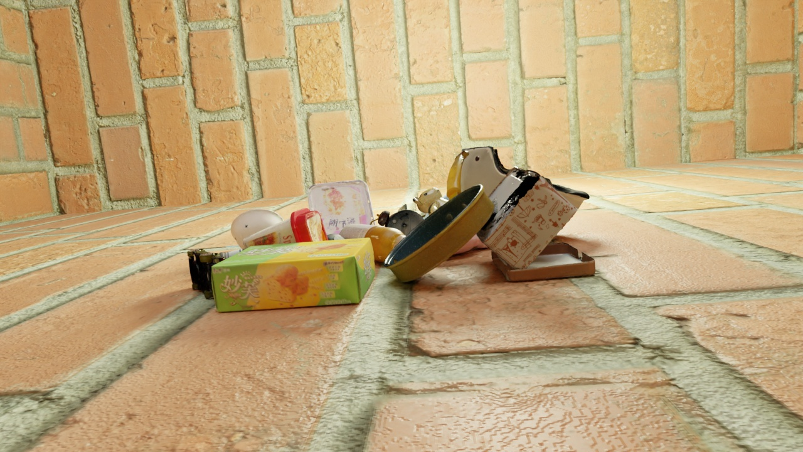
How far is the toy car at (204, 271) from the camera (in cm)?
94.3
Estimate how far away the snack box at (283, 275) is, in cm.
86.5
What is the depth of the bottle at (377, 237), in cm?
107.0
